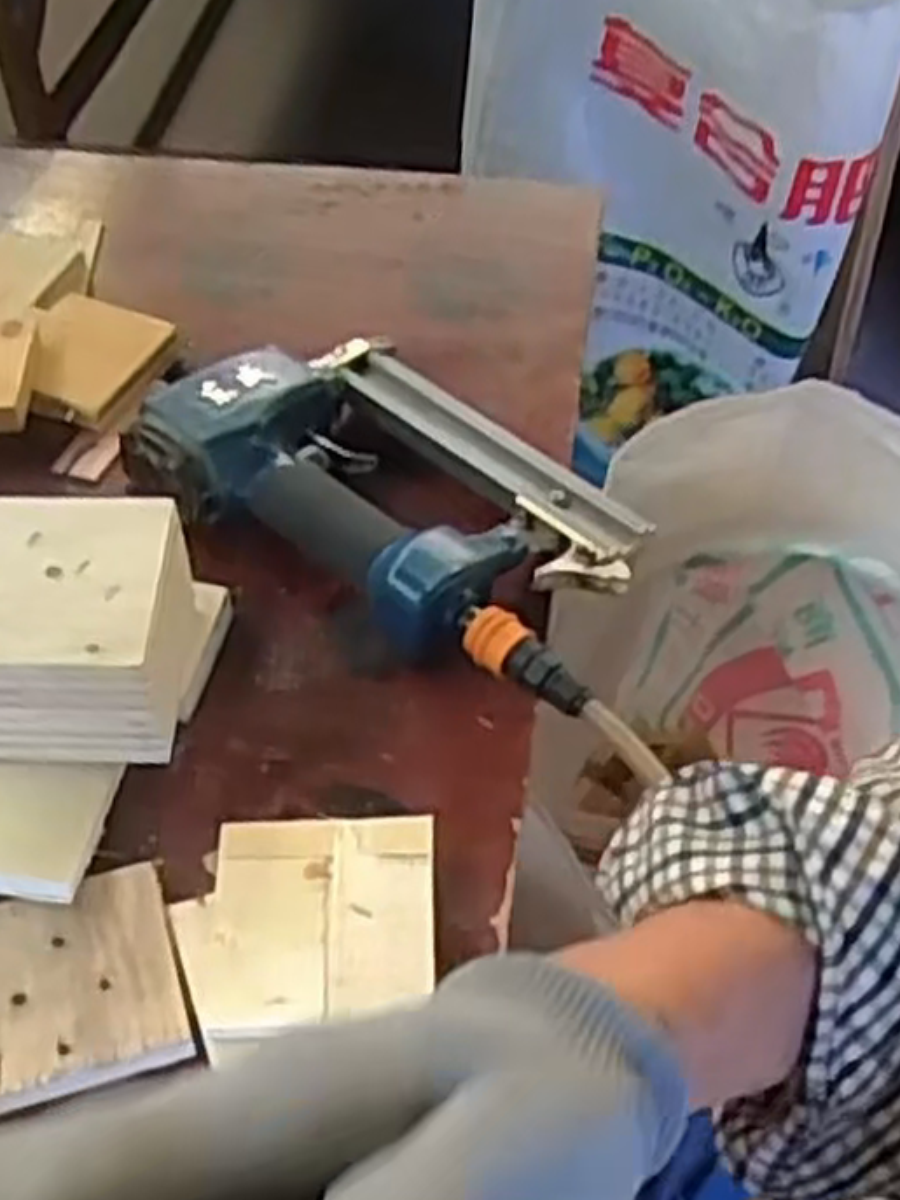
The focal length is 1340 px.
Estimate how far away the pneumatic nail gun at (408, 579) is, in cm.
67.2
